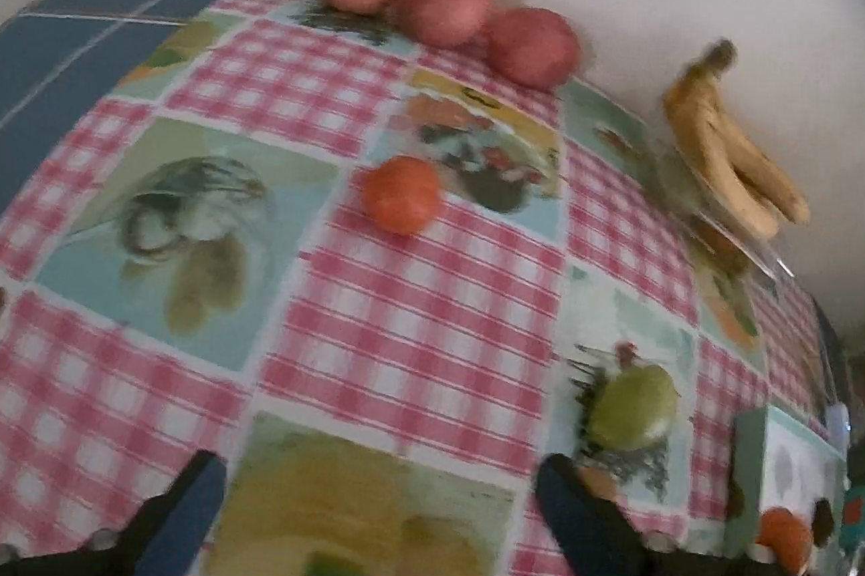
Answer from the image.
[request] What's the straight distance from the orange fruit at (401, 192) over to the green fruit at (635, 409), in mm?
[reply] 140mm
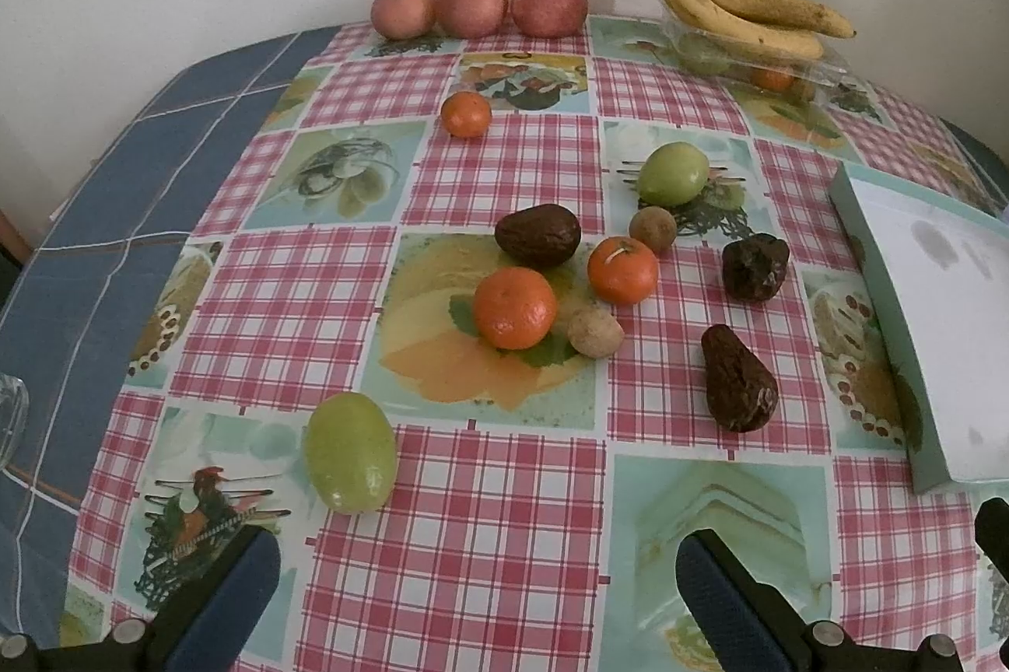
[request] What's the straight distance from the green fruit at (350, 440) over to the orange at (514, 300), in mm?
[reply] 94mm
